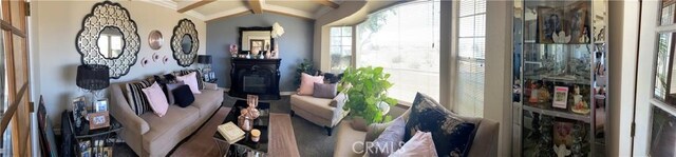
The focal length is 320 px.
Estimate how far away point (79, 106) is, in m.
2.709
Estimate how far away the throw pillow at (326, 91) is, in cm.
446.1
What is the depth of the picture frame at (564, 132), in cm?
169.7
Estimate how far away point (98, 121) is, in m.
2.611
